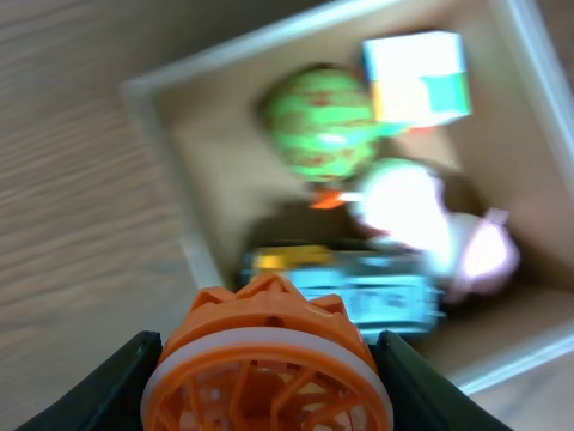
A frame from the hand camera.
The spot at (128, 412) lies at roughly 7 cm from the camera.
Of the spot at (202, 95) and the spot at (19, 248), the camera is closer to the spot at (202, 95).
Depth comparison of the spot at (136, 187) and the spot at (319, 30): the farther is the spot at (136, 187).
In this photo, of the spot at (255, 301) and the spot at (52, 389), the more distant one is the spot at (52, 389).
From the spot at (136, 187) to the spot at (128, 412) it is 22 cm.
